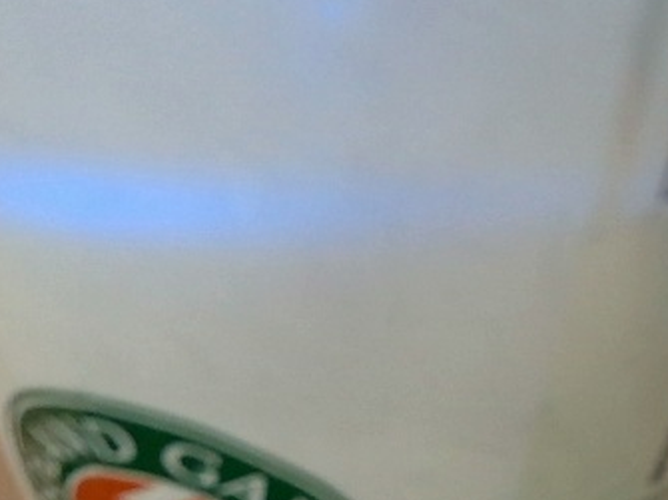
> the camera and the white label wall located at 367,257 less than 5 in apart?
Yes.
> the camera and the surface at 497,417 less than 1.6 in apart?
No.
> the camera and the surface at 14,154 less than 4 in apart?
Yes.
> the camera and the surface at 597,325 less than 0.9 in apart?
No.
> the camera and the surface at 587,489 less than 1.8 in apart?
No.
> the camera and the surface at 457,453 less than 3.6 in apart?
Yes.
